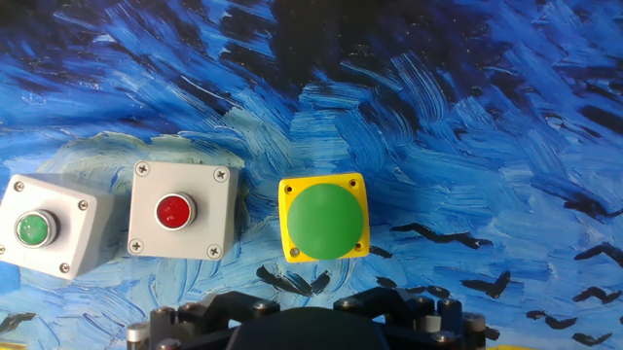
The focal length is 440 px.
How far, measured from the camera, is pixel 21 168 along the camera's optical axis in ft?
1.362

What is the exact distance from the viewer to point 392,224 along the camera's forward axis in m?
0.423

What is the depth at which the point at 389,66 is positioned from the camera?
0.424 metres

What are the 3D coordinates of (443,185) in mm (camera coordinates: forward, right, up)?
(424, 124, -14)

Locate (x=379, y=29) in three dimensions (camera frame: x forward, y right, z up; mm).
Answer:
(424, 62, 136)

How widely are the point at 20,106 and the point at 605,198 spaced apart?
56.5 cm

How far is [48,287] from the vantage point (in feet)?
1.367

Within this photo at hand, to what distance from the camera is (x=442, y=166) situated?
424 millimetres

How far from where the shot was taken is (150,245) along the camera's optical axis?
33.8cm

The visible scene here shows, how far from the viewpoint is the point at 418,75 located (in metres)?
0.424

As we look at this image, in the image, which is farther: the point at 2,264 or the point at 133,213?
the point at 2,264

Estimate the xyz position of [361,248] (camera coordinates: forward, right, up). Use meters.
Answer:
(0.358, 0.039, -0.063)

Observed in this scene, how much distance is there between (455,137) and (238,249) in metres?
0.234

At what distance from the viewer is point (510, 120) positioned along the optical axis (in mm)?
426

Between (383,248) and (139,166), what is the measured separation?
0.231 m

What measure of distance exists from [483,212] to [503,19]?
187mm

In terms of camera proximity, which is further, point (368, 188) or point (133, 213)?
point (368, 188)

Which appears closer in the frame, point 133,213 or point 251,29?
point 133,213

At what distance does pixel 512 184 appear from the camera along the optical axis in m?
0.425

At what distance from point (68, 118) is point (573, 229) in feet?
1.618

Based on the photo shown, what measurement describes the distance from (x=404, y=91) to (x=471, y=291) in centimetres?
20.3
